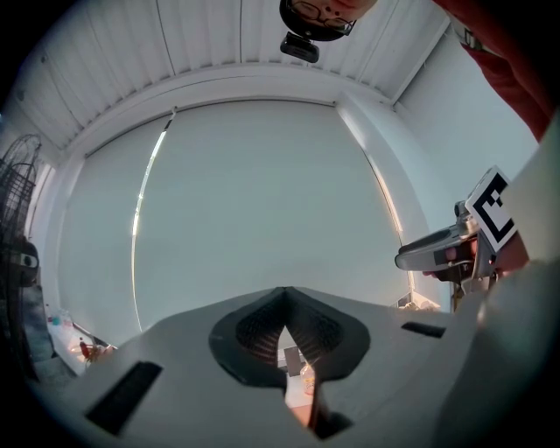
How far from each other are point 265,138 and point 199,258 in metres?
0.875

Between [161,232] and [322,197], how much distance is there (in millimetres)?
937

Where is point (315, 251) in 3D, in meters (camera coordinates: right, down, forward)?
(0.174, 0.148, 0.652)

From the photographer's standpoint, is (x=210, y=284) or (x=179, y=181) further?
(x=179, y=181)

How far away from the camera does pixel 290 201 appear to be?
719mm

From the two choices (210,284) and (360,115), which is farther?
(360,115)

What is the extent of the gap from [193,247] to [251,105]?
1315 millimetres

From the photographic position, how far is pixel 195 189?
2.195 ft

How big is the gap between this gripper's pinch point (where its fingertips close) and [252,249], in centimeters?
53.1

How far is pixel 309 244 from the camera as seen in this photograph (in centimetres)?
65.9

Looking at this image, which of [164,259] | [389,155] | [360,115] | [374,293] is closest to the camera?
[164,259]

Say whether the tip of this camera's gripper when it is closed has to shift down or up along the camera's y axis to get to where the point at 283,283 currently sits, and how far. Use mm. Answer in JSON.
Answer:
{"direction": "down", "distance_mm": 230}

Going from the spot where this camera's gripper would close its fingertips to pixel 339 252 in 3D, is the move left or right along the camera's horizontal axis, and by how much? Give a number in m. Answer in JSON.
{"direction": "right", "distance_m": 0.308}

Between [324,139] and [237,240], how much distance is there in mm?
997

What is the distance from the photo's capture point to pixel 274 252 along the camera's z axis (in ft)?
2.047

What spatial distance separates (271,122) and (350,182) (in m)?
0.788

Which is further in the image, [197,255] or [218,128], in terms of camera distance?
[218,128]

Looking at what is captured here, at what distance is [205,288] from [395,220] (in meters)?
1.292

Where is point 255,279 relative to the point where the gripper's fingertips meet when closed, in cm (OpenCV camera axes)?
(-12.9, 21.0, 46.4)

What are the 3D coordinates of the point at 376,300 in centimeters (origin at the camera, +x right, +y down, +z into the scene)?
(55.9, 45.8, 60.7)

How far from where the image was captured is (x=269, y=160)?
0.790 m

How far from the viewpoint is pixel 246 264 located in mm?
589

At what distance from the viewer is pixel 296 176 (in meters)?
0.778

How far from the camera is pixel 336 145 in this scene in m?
0.940

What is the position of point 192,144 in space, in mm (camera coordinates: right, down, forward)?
(-646, -565, 767)

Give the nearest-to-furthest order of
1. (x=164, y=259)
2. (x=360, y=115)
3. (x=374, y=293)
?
1. (x=164, y=259)
2. (x=374, y=293)
3. (x=360, y=115)

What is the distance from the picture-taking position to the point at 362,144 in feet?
3.293
